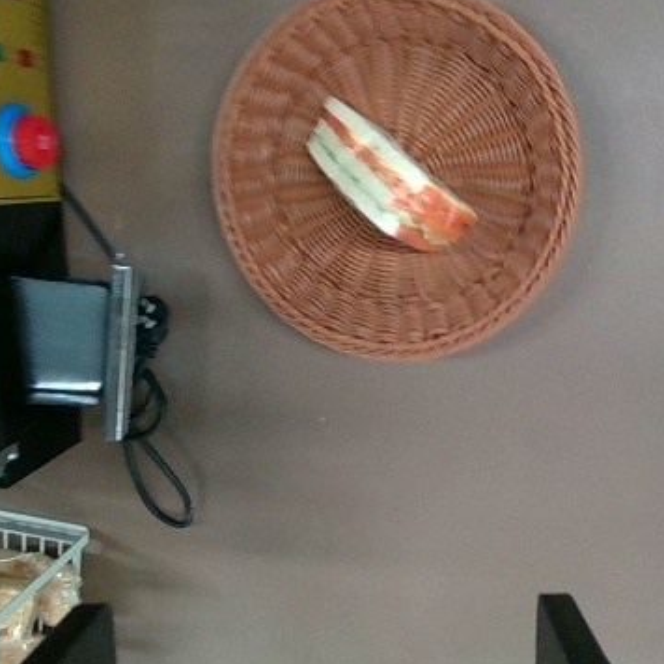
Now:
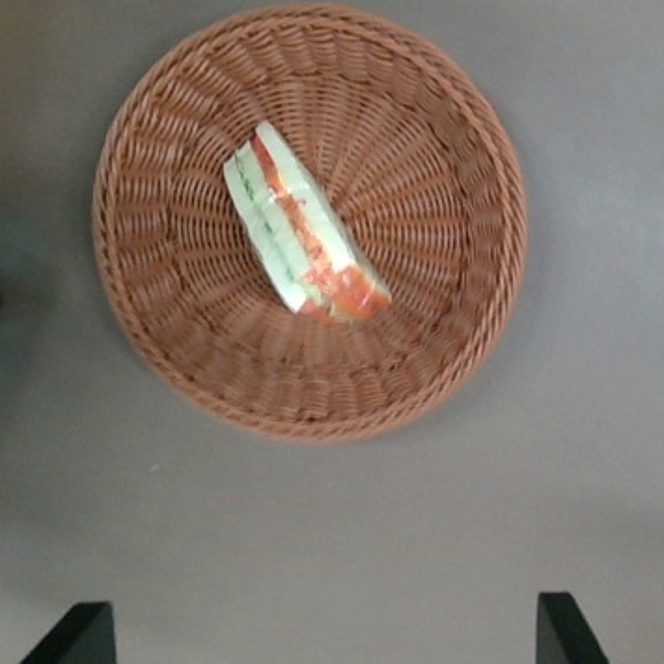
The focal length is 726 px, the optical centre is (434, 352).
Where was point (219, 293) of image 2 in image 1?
[333, 255]
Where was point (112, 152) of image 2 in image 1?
[220, 160]
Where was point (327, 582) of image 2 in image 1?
[491, 484]
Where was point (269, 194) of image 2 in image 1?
[348, 152]
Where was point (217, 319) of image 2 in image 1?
[338, 277]
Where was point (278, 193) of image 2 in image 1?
[355, 148]
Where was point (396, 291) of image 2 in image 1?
[478, 208]
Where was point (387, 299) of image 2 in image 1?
[471, 215]
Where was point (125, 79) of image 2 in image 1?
[214, 102]
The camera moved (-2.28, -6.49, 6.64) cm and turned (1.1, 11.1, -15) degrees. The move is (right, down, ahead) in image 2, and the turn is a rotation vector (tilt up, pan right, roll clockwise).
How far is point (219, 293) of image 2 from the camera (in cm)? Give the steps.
Same point in image 1: (333, 255)
Lens distortion: small
Corrected for the turn = (333, 255) rotated by (-1.1, -11.1, 15) degrees = (215, 223)
Disparity in y = 223 - 293 = -70 px
Pixels from centre = 223 - 352 = -129 px
Depth = (focal length * move down - pixels from centre * move ahead) / disparity = (726 * (-6.49) - (-129) * 6.64) / (-70) = (-4711.74 - (-856.56)) / (-70) = -3855.18 / (-70) = 55.1 cm
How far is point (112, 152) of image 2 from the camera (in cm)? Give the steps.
Same point in image 1: (220, 160)
Lens distortion: small
Corrected for the turn = (220, 160) rotated by (-1.1, -11.1, 15) degrees = (121, 90)
Disparity in y = 90 - 152 = -62 px
Pixels from centre = 90 - 352 = -262 px
Depth = (focal length * move down - pixels from centre * move ahead) / disparity = (726 * (-6.49) - (-262) * 6.64) / (-62) = (-4711.74 - (-1739.68)) / (-62) = -2972.06 / (-62) = 47.9 cm
